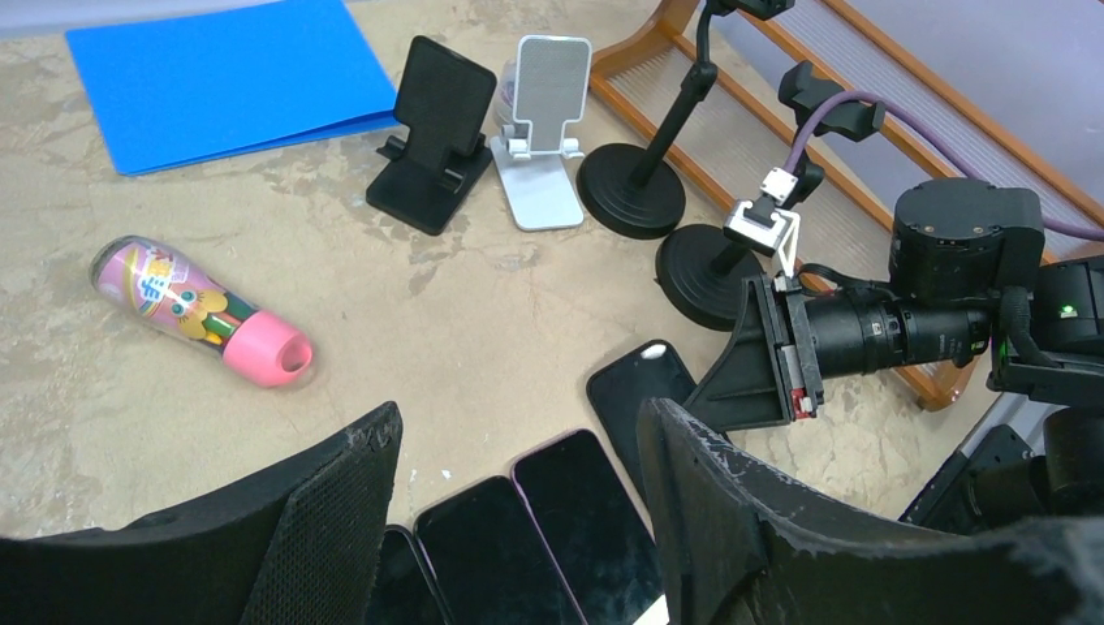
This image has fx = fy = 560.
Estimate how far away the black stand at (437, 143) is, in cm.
43.2
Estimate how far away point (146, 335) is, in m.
0.359
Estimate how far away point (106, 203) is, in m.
0.393
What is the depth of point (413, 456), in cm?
37.4
